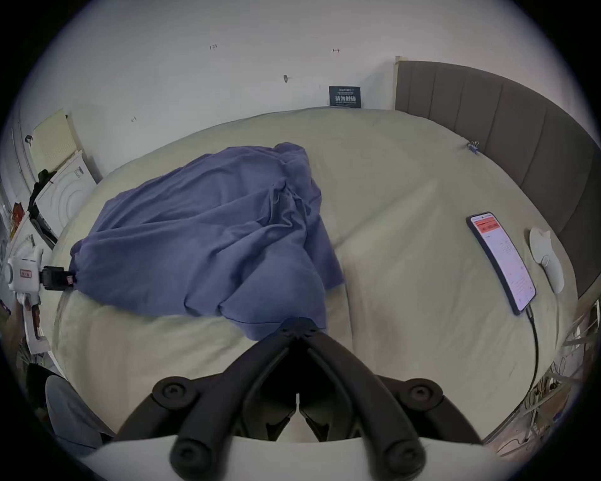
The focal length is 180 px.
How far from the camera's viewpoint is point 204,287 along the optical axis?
0.15 m

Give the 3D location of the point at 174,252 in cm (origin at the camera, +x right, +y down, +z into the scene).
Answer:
(-14.5, 1.4, 17.3)

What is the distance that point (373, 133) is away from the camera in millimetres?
382

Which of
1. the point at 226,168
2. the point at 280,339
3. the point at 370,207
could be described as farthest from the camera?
the point at 226,168

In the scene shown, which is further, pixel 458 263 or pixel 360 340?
pixel 458 263

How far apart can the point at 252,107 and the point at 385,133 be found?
29.47 inches

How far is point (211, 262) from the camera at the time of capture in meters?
0.16

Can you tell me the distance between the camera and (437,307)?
130 mm

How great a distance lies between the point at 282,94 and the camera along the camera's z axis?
72.8 cm

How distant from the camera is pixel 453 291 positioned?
136mm

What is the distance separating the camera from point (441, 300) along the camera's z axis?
13.4 centimetres

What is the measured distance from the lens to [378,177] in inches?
9.87

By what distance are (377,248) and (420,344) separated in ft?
0.34

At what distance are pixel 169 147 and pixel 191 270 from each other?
85.1 cm

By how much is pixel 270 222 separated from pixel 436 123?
74.0 centimetres

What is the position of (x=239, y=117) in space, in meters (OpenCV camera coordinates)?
(-0.333, -0.670, 0.797)

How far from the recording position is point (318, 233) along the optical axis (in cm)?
16.7

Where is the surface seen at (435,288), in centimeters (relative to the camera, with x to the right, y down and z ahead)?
(13.5, 4.8, 14.2)

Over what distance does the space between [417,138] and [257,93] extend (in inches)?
31.86

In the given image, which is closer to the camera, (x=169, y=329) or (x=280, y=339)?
(x=280, y=339)

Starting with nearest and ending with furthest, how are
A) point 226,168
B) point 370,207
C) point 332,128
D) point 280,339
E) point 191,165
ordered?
point 280,339 < point 370,207 < point 226,168 < point 191,165 < point 332,128

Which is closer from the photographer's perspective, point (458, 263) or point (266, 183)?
point (458, 263)

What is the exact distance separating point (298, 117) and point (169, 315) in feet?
2.24
